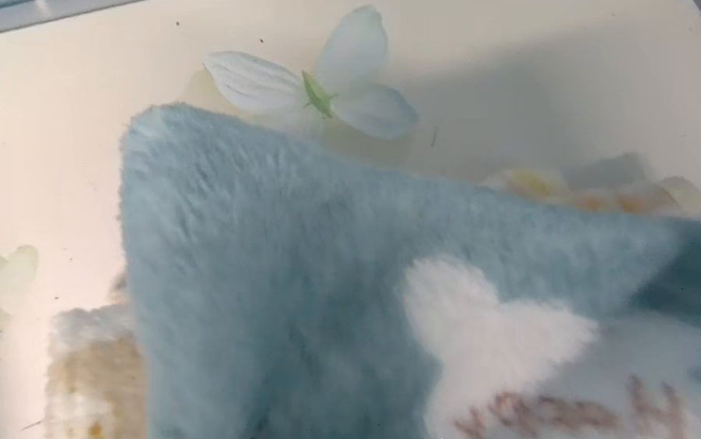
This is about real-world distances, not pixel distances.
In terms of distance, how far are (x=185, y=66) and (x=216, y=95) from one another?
0.027 meters

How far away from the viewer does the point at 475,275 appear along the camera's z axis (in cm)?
12.1

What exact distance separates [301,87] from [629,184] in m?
0.165

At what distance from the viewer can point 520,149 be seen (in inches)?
11.94

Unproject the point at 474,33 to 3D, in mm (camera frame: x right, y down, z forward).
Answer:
(67, -100, 321)

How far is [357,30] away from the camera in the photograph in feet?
1.019

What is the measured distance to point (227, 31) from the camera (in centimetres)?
30.5

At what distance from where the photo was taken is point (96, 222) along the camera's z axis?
25.9 centimetres

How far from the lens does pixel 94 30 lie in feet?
0.966

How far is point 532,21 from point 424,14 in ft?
0.190

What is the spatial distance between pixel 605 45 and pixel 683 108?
46 mm

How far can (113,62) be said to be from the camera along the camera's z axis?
29.0 cm

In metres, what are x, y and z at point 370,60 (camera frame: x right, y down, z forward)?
(0.009, -0.084, 0.306)

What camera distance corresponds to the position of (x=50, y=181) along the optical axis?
26.1 cm

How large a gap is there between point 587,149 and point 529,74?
46mm

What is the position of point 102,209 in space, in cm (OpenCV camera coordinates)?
(-13.2, -0.3, 26.2)

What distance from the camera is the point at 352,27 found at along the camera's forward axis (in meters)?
0.311
